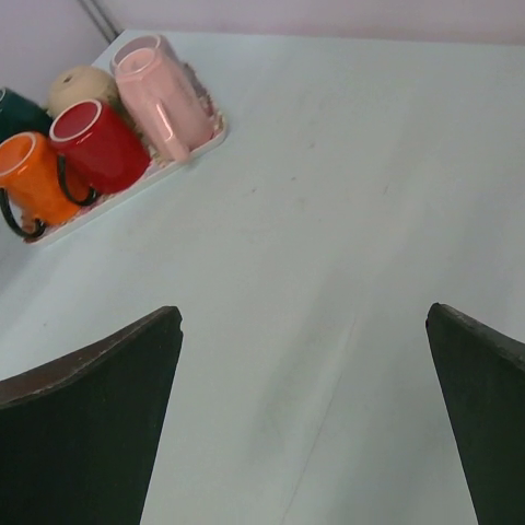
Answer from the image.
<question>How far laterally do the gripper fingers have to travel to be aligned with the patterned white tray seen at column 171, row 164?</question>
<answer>Left: 16.8 cm</answer>
